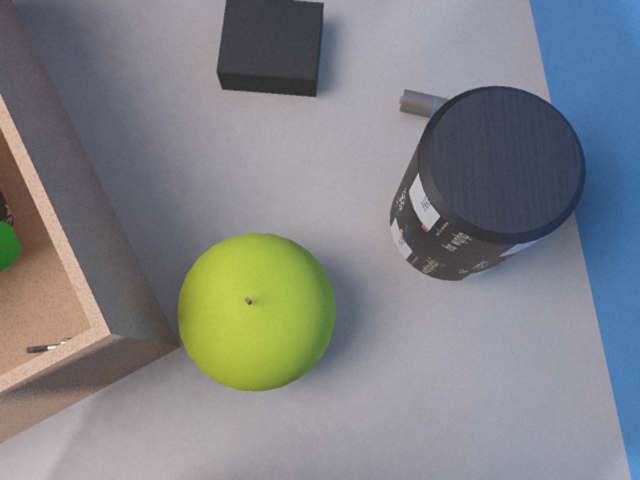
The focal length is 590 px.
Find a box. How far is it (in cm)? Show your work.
Pixel: (271, 46)
Opposite edges: (220, 41), (320, 50)
Span in pixels = sqrt((320 - 220)**2 + (50 - 41)**2) = 100 px
Real span ~ 6.2 cm
Distance from the camera = focal length * real span / span in pixels = 590 * 6.2 / 100 = 36.6 cm
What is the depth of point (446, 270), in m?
0.32
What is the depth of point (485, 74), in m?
0.38
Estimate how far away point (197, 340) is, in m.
0.28
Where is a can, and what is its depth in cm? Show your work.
Pixel: (486, 182)
Opposite edges: (438, 109), (522, 249)
Span in pixels = sqrt((522 - 438)**2 + (249 - 109)**2) = 163 px
Real span ~ 7.2 cm
Distance from the camera = focal length * real span / span in pixels = 590 * 7.2 / 163 = 26.1 cm
